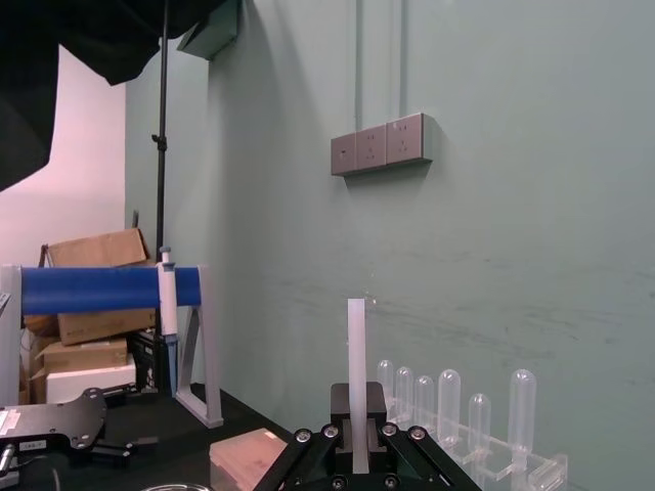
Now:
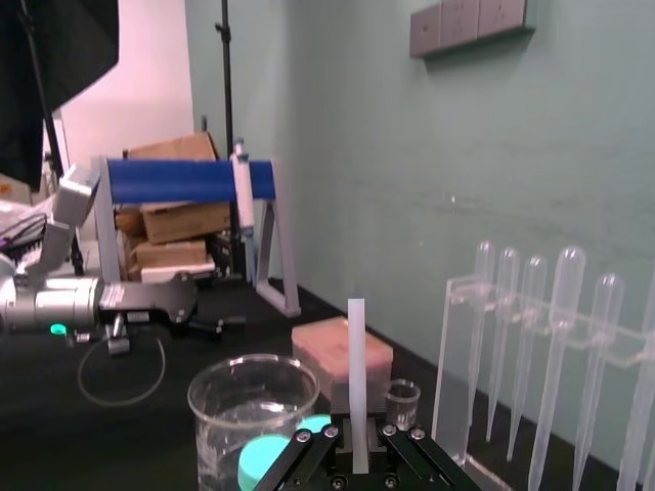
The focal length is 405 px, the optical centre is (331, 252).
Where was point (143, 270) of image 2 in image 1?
[50, 376]
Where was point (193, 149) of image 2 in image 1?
[122, 245]
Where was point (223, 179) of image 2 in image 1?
[147, 286]
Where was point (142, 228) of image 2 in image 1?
[55, 327]
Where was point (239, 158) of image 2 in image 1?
[165, 266]
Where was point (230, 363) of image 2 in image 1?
out of view
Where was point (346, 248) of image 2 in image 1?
[275, 347]
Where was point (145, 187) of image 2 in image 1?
[61, 296]
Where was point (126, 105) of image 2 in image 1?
[52, 199]
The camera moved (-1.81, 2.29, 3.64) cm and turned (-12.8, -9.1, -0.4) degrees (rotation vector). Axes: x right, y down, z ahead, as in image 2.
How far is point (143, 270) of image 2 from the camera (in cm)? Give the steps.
Match in image 1: (50, 376)
Lens distortion: small
Corrected for the turn = (50, 376) rotated by (12.8, 9.1, 0.4) degrees = (145, 274)
Parallax in y = 274 - 270 = 4 px, too small to triangulate
Depth by eye ≈ 177.8 cm
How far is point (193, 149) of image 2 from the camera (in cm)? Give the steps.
Match in image 1: (122, 245)
Lens distortion: small
Corrected for the turn = (122, 245) rotated by (12.8, 9.1, 0.4) degrees = (194, 155)
Parallax in y = 155 - 149 = 6 px, too small to triangulate
Depth by eye ≈ 180.6 cm
